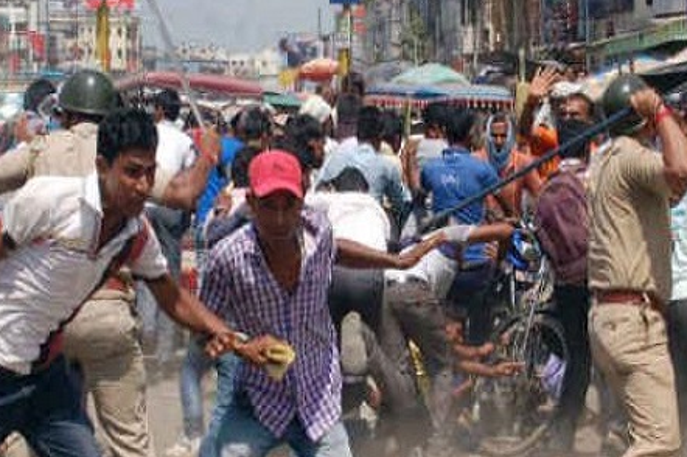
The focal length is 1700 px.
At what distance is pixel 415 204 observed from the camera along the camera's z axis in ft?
34.4

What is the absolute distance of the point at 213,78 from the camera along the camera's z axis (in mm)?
35798

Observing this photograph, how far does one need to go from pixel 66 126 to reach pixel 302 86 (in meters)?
42.1

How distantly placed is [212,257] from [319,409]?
61cm

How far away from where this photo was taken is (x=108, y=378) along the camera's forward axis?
6.62 m

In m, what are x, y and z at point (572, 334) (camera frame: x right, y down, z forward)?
(1.17, 0.54, 8.69)

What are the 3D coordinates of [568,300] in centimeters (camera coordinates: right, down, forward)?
(114, 37, 864)

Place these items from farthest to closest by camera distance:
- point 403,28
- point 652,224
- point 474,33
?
point 403,28
point 474,33
point 652,224

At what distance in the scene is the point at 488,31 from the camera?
57.3 meters

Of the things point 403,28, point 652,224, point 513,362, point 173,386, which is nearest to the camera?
point 652,224

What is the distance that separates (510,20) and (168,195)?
4781 cm

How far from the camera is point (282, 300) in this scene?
5.40 meters

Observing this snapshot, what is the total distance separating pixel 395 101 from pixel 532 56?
20.4 m

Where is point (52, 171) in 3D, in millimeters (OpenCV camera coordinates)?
(-1128, -220, 6583)

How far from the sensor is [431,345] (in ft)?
28.1

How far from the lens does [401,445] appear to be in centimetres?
863

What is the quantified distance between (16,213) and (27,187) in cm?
11

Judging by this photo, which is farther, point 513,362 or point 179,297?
point 513,362

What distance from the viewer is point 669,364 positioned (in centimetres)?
644

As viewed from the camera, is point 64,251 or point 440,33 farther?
point 440,33

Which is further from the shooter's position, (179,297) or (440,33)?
(440,33)

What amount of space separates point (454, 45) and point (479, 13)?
23.7 ft

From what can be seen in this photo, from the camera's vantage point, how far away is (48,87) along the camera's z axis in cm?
1377
